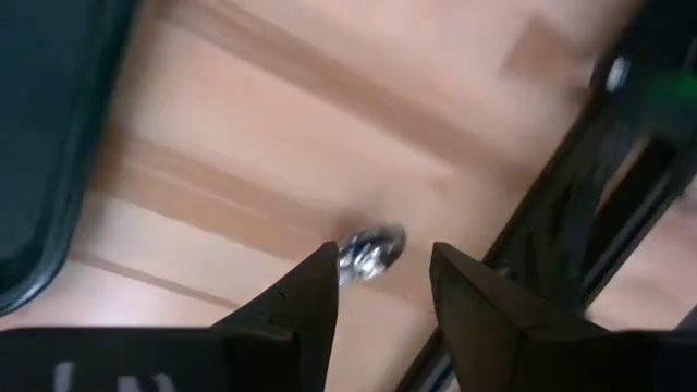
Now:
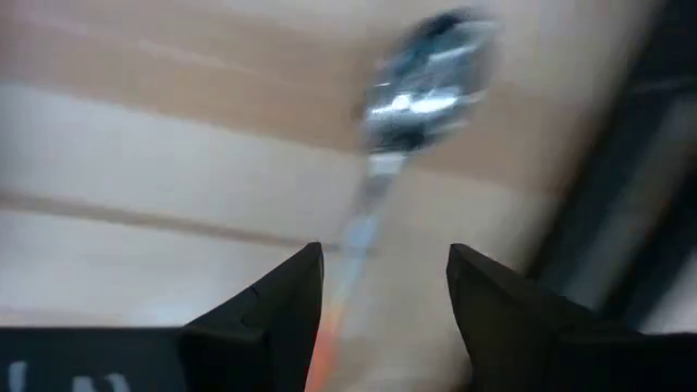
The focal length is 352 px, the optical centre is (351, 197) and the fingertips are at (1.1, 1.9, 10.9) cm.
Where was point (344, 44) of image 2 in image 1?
[329, 218]
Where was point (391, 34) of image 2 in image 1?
[357, 217]
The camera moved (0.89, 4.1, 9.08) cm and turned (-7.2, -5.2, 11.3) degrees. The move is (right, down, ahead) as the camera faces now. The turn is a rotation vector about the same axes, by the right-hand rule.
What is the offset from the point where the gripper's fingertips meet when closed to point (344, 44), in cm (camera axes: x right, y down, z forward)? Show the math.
Same point in image 1: (329, 218)
Lens distortion: small
Without the rotation = (329, 218) rotated by (7.2, 5.2, -11.3) degrees = (361, 175)
Parallax in y = 175 - 44 = 131 px
Pixels from centre = 175 - 197 = -22 px
Depth = (focal length * move down - pixels from centre * move ahead) / parallax = (352 * 4.1 - (-22) * 9.08) / 131 = (1443.2 - (-199.76)) / 131 = 1642.96 / 131 = 12.5 cm
Right of the camera = (x - centre x) * depth / focal length = (344 - 351) * 12.5 / 352 = -0.2 cm
Down from the camera = (y - centre y) * depth / focal length = (44 - 197) * 12.5 / 352 = -5.4 cm
From the fingertips = (right, down, depth) - fingertips = (-0.2, -5.4, 12.5) - (1.1, 1.9, 10.9) = (-1.3, -7.3, 1.6) cm
Between the fingers? no
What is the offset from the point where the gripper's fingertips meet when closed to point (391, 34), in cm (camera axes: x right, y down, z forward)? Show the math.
Same point in image 1: (357, 217)
Lens distortion: small
Without the rotation = (357, 217) rotated by (7.2, 5.2, -11.3) degrees = (388, 168)
Parallax in y = 168 - 34 = 134 px
Pixels from centre = 168 - 197 = -29 px
Depth = (focal length * move down - pixels from centre * move ahead) / parallax = (352 * 4.1 - (-29) * 9.08) / 134 = (1443.2 - (-263.32)) / 134 = 1706.52 / 134 = 12.7 cm
Right of the camera = (x - centre x) * depth / focal length = (391 - 351) * 12.7 / 352 = 1.4 cm
Down from the camera = (y - centre y) * depth / focal length = (34 - 197) * 12.7 / 352 = -5.9 cm
From the fingertips = (right, down, depth) - fingertips = (1.4, -5.9, 12.7) - (1.1, 1.9, 10.9) = (0.3, -7.8, 1.8) cm
Between the fingers? no
